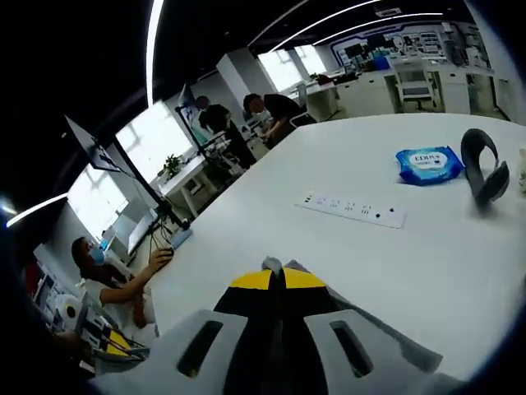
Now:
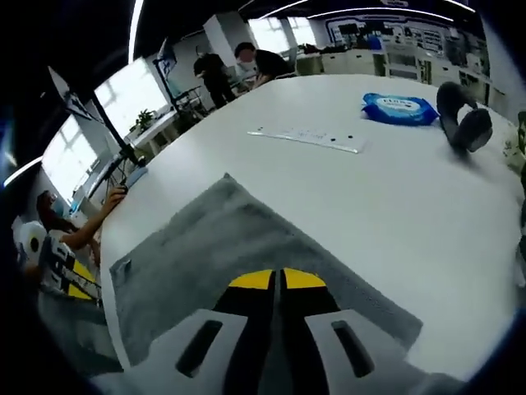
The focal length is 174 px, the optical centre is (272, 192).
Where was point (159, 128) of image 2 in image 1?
[190, 175]
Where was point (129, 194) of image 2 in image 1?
[176, 256]
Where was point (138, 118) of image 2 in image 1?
[165, 163]
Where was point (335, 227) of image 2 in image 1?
[383, 301]
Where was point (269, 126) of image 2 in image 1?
[315, 196]
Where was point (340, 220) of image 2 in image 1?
[387, 295]
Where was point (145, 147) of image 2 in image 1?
[177, 195]
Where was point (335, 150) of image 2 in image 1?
[380, 226]
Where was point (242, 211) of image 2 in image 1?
hidden
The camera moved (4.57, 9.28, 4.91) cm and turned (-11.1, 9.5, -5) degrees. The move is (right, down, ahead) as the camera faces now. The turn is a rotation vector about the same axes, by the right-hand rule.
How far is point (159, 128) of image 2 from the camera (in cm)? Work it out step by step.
Same point in image 1: (190, 175)
Lens distortion: too large to triangulate
Depth ≈ 165.2 cm
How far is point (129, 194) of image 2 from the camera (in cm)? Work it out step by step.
Same point in image 1: (176, 256)
Lens distortion: too large to triangulate
Depth ≈ 47.6 cm
